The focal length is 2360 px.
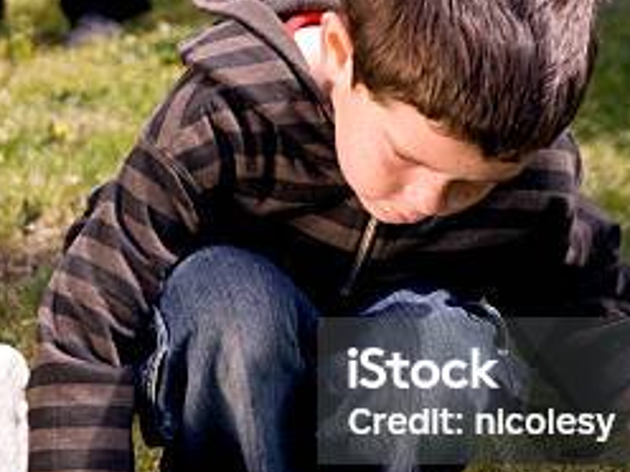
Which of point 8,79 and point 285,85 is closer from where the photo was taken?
point 285,85

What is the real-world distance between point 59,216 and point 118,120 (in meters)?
0.66

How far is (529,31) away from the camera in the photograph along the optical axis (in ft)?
7.72

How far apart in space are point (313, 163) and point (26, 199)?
1.84m

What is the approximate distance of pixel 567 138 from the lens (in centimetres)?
280

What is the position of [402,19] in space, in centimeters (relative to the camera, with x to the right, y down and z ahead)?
(9, -22, 238)

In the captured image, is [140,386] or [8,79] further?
[8,79]

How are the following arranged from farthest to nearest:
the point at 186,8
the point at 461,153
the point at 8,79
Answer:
the point at 186,8 > the point at 8,79 > the point at 461,153

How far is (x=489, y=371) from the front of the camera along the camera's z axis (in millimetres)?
2736

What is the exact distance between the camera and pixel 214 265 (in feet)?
8.60

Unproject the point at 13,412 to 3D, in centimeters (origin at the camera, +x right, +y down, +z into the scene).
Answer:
(-25, 15, 195)

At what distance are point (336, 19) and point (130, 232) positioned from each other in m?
0.33

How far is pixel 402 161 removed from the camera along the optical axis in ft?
8.03

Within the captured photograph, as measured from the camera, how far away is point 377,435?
8.69 feet

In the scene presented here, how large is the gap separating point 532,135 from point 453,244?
0.39 metres

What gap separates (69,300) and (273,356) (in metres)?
0.23

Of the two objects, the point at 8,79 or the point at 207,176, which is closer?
the point at 207,176

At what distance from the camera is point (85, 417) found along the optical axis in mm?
2496

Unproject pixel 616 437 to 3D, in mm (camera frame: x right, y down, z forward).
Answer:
(365, 245, 2899)

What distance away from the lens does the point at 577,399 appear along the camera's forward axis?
2.85 meters

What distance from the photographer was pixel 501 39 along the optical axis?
2.33m

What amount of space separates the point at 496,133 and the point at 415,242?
0.39 meters

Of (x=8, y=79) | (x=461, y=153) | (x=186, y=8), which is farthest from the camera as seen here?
(x=186, y=8)
